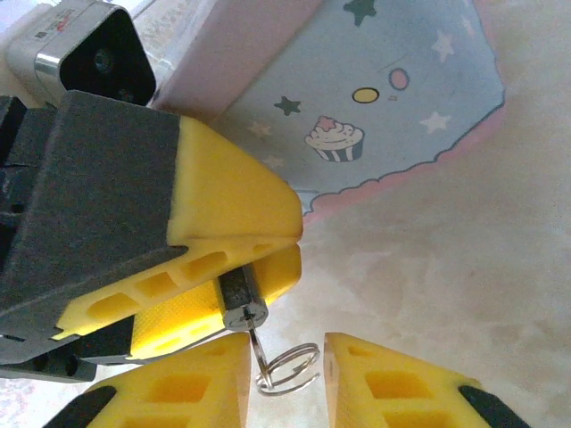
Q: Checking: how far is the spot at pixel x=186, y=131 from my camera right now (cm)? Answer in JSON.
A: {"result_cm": 9.2}
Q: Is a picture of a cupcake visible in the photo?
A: Yes, it is.
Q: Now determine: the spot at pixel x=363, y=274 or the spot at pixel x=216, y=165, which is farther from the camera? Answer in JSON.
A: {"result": "spot at pixel x=363, y=274"}
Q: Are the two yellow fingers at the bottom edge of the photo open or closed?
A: Open
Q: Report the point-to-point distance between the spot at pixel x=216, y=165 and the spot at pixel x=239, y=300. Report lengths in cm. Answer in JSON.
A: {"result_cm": 3.8}
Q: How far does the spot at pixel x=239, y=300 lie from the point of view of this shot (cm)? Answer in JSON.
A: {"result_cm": 10.0}
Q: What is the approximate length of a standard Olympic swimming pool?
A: A standard Olympic swimming pool is 50 metres long.
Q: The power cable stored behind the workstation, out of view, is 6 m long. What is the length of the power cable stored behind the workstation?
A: 6 m
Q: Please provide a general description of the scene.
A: A black and yellow gripper enters from the left, with a dark-handled implement ending in a coiled wire loop at its tip. Two further yellow fingers appear along the bottom edge, above a pale, mottled surface. A pastel blue and pink item with printed decorations lies near the top, beside a silver and black device in the upper left corner.
